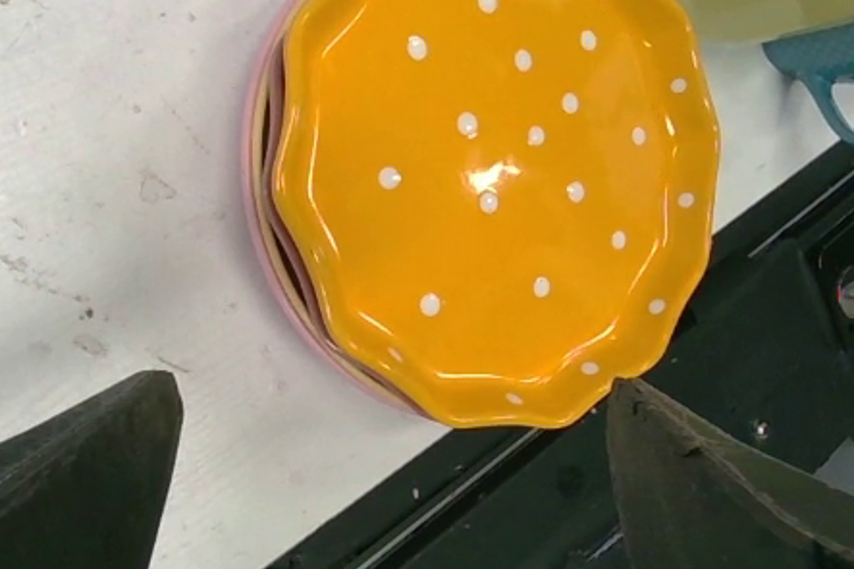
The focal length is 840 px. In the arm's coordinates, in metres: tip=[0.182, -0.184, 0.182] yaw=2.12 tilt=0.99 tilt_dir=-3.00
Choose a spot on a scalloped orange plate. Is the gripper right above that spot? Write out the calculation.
Scalloped orange plate: pixel (494, 170)
Spot straight below the gripper: (160, 339)
Error right in the image ≈ 0.110 m
Error up in the image ≈ 0.061 m
Image right, in the arm's axes = (cos(yaw), sin(yaw)) = (cos(2.12), sin(2.12)) = (-0.522, 0.853)
Image up, in the arm's axes = (-sin(yaw), cos(yaw)) = (-0.853, -0.522)
Move = error right · image right + error up · image up = 0.110 · (-0.522, 0.853) + 0.061 · (-0.853, -0.522) = (-0.109, 0.062) m
Target = tip + move = (0.182, -0.184) + (-0.109, 0.062) = (0.073, -0.122) m
Length of the move = √((-0.109)² + 0.062²) = 0.125 m
Lined up (within 0.02 m)? 0.125 ≥ 0.02, so no
